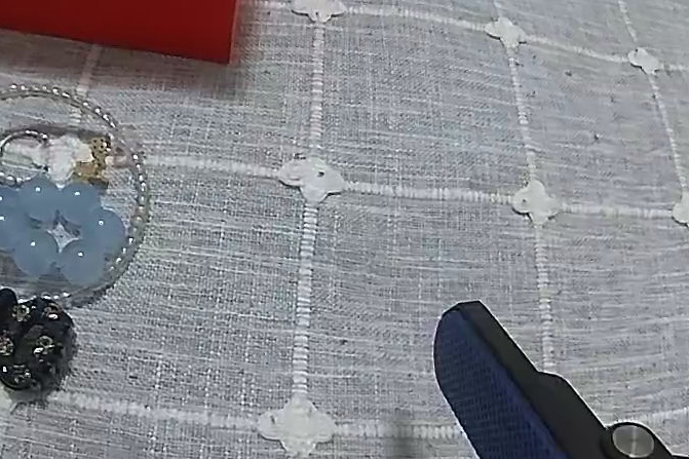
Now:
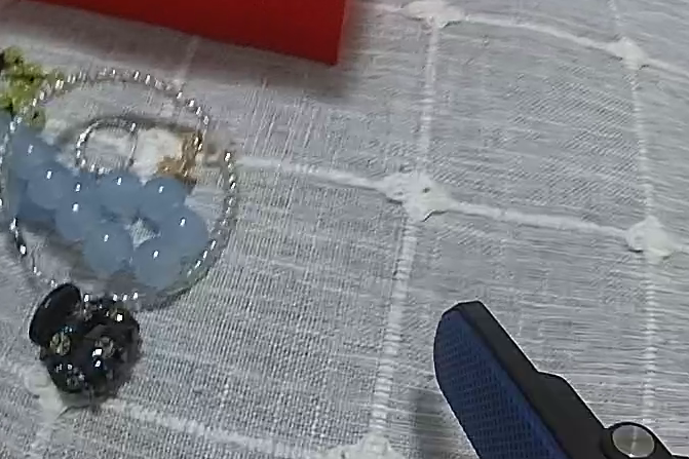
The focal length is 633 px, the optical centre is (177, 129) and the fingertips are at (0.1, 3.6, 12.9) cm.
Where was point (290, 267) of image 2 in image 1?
[202, 255]
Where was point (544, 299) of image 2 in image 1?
[440, 264]
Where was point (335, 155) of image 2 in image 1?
[234, 148]
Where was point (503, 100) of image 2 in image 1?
[388, 85]
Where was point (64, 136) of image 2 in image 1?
out of view
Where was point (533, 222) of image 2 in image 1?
[423, 195]
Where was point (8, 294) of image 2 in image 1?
out of view
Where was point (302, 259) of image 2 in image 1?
[213, 246]
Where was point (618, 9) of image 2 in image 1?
out of view
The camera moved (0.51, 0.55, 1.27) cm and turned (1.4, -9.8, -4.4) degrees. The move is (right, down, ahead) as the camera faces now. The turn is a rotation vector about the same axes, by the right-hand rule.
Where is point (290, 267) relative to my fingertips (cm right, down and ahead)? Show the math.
Match in image 1: (202, 255)
Lens distortion: too large to triangulate
Depth by eye ≈ 14.9 cm
Right of the camera = (x - centre x) · depth / focal length = (290 - 177) · 14.9 / 633 = 2.7 cm
Down from the camera = (y - centre y) · depth / focal length = (267 - 129) · 14.9 / 633 = 3.2 cm
From the fingertips = (right, down, depth) - fingertips = (2.7, 3.2, 14.9) - (0.1, 3.6, 12.9) = (2.6, -0.4, 2.0) cm
Is that point where the fingertips would close? no
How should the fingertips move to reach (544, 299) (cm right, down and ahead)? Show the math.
Match in image 1: (440, 264)
Lens distortion: too large to triangulate
Depth by eye ≈ 13.5 cm
Right of the camera ≈ 9.2 cm
Down from the camera ≈ 4.2 cm
From the fingertips = (right, down, depth) - fingertips = (9.2, 4.2, 13.5) - (0.1, 3.6, 12.9) = (9.1, 0.6, 0.6) cm
Is that point where the fingertips would close? no
